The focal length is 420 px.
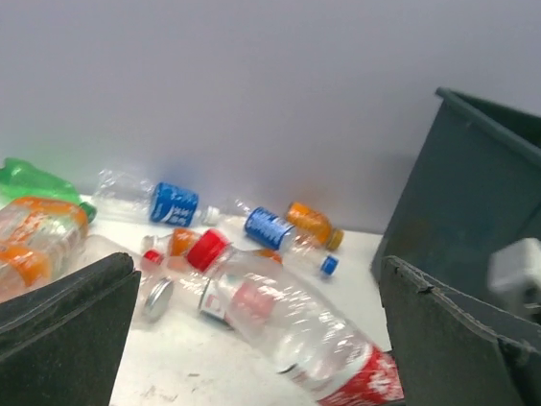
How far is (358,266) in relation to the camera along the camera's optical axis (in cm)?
78.1

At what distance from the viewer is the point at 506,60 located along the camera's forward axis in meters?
0.732

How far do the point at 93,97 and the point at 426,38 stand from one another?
0.535 m

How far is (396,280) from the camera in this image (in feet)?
0.419

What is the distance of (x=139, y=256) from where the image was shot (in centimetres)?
54.4

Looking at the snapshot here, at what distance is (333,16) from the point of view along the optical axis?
0.633 m

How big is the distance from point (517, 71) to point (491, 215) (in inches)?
15.29

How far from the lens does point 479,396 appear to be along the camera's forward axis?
0.247 feet

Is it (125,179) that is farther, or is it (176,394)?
(125,179)

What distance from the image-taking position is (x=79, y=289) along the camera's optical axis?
0.105 metres

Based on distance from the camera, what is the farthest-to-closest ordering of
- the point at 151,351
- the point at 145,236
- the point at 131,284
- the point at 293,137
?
the point at 293,137 → the point at 145,236 → the point at 151,351 → the point at 131,284

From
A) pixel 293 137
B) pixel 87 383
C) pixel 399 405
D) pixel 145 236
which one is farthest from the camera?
pixel 293 137

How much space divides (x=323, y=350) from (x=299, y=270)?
448 mm

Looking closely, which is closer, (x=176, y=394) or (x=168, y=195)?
(x=176, y=394)

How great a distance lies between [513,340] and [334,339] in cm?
21.2

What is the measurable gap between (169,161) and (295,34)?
0.956 feet

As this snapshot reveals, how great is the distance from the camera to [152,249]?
1.949 ft

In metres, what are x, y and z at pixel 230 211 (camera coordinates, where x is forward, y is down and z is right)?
(0.778, 0.016, -0.074)

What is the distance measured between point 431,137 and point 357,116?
0.144 meters

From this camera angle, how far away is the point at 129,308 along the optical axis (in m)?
0.140

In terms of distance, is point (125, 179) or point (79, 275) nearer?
point (79, 275)

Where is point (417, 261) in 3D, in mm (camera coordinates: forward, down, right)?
(637, 90, 227)

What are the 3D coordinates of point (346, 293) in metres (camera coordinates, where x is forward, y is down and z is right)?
(0.704, 0.154, 0.130)
